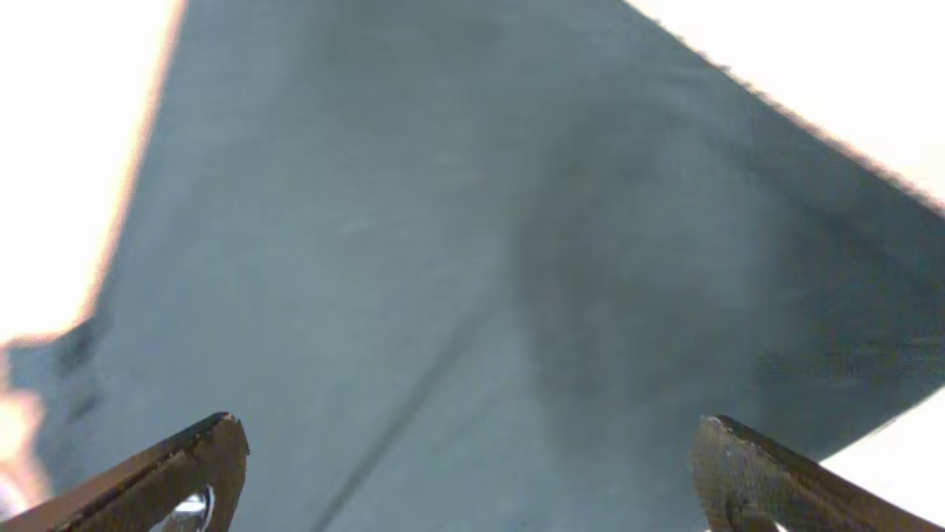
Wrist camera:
the dark fabric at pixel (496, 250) L/R of the gripper = right
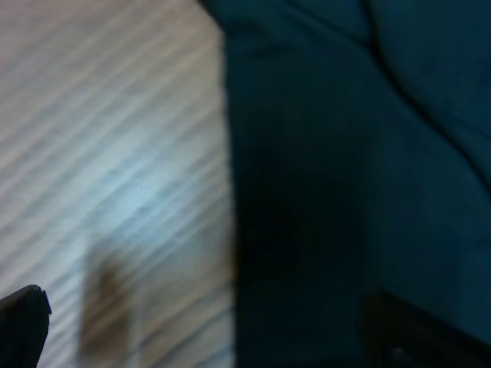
the dark fabric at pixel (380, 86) L/R of the gripper = right
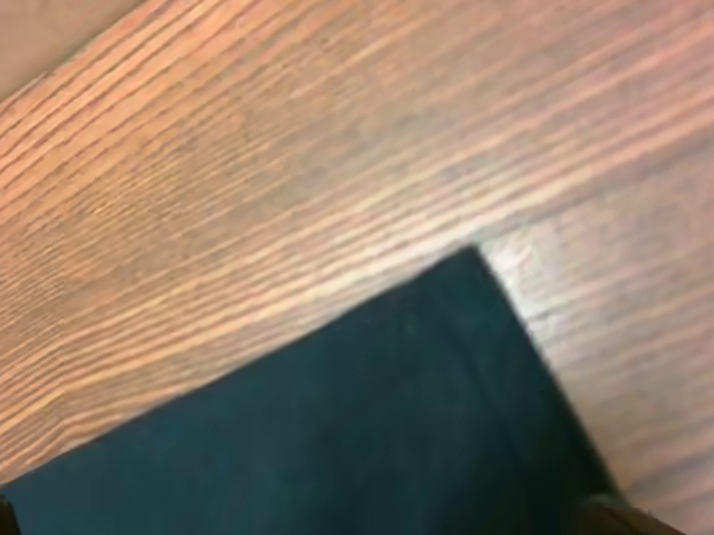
the fabric at pixel (331, 501) L/R of the gripper = right
